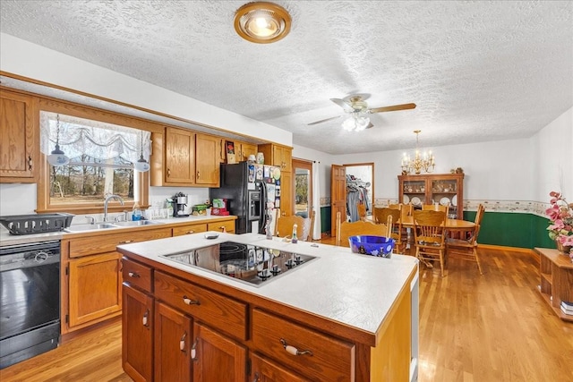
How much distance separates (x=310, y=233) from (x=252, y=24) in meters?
1.64

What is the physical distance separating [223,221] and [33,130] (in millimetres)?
2012

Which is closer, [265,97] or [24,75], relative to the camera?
[24,75]

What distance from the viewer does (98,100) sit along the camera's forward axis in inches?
90.1

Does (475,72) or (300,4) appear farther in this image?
(475,72)

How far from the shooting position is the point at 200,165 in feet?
11.4

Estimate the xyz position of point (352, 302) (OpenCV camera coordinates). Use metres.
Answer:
(0.22, 0.37, 0.85)

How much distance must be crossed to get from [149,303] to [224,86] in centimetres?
208

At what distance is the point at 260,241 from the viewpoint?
180 cm

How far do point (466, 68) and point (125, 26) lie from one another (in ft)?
8.62

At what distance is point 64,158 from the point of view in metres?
2.45

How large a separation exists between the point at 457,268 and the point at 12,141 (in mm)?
5509

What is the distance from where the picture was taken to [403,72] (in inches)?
89.4

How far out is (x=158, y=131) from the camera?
308cm

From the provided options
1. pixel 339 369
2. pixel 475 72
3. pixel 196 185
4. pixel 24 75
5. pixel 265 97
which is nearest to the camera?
pixel 339 369

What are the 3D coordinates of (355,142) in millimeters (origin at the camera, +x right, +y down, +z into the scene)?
(1440, -1003, 5359)

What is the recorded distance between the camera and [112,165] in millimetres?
2977

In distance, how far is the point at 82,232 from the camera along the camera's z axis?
2.18m

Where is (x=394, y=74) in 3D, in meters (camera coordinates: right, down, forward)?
(0.97, -1.05, 2.32)

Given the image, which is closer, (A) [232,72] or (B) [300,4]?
(B) [300,4]

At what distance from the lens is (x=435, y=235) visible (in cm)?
383

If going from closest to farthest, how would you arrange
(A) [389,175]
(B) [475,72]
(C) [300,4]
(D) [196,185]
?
(C) [300,4]
(B) [475,72]
(D) [196,185]
(A) [389,175]

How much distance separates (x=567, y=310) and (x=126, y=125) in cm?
483
